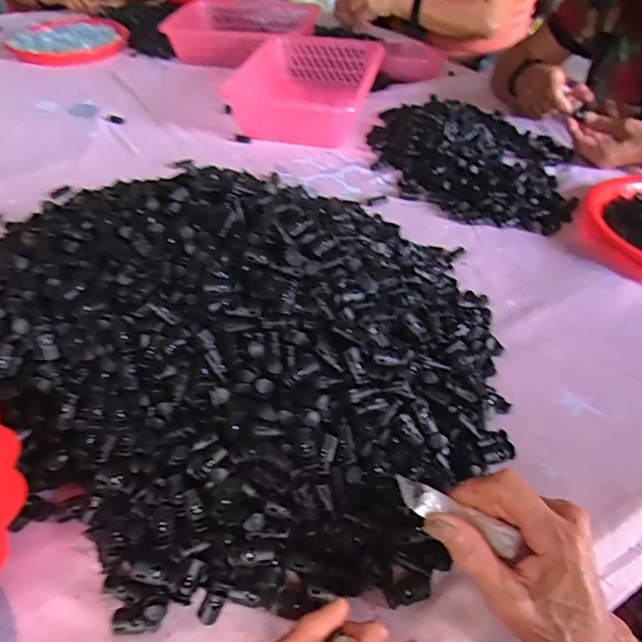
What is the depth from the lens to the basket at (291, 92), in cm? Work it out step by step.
Opposite edges: (219, 91), (370, 91)
Physical size across the line of sight ≈ 26.2 cm
Size in the image = 370 - 219 = 151 px
Focal length ≈ 530 px
Distance = focal length × physical size / size in the image = 530 × 26.2 / 151 = 92.0 cm
